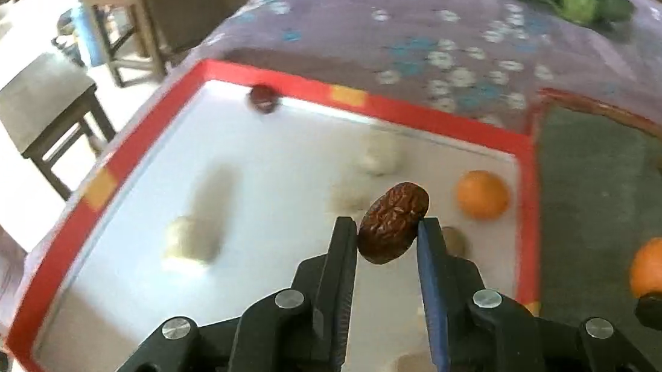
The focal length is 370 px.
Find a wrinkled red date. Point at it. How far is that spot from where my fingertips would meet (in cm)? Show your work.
Where the fingertips would meet: at (384, 238), depth ≈ 13.1 cm
Wrinkled red date: at (390, 222), depth ≈ 12.2 cm
Forward = object depth - fingertip depth = 12.2 - 13.1 = -0.9 cm
Right of the fingertips ≈ 0.2 cm
Down from the fingertips ≈ -0.8 cm
Straight-line distance = √(forward² + right² + down²) = √((-0.9)² + 0.2² + (-0.8)²) = 1.2 cm
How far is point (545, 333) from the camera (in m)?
0.070
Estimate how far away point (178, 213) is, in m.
0.203
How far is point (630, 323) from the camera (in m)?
0.184
